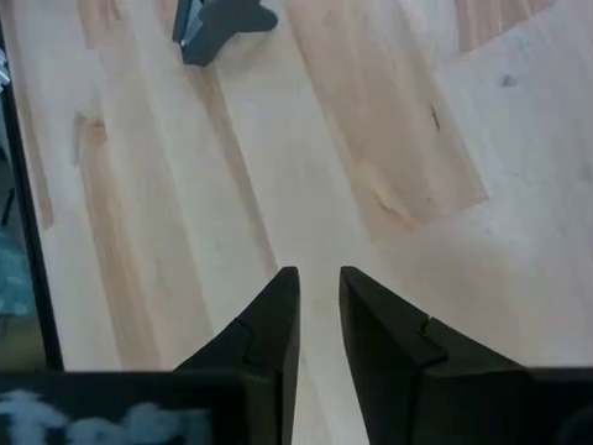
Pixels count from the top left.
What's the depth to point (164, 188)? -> Its depth is about 0.212m.
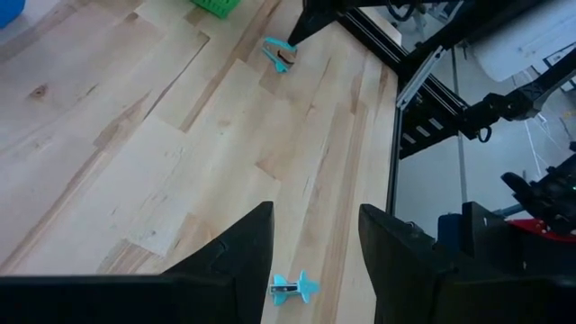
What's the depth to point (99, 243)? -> Its depth is about 0.251m.
